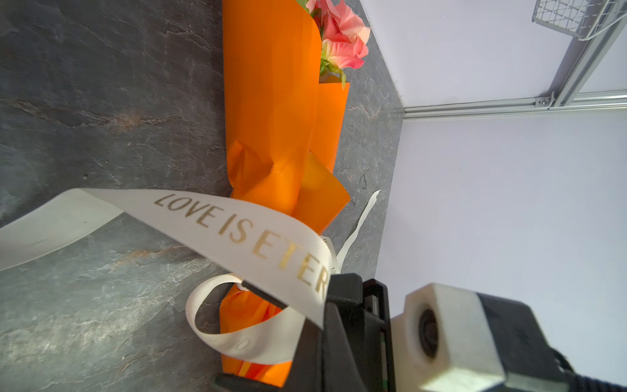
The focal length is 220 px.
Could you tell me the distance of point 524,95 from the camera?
0.613 m

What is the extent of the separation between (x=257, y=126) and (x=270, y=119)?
0.014 m

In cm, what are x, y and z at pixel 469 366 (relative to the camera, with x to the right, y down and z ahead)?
(5.5, 5.8, 7.9)

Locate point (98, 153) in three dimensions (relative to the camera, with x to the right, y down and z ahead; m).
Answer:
(-0.155, -0.026, 0.156)

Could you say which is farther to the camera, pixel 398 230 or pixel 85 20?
pixel 398 230

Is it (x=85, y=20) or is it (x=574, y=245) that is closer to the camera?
(x=85, y=20)

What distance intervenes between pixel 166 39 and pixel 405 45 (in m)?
0.530

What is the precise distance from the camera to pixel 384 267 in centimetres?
74.5

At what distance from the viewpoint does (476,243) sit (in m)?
0.642

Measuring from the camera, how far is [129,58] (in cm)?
16.3

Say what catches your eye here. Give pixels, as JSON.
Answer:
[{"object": "cream ribbon", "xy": [237, 230]}]

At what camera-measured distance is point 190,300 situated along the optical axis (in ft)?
0.726

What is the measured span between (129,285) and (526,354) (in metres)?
0.250

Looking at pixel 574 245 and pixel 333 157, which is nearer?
pixel 333 157

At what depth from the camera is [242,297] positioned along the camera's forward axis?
0.802ft

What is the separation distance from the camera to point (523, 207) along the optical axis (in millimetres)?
602

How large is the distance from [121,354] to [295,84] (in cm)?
24.6

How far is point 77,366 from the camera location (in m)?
0.160
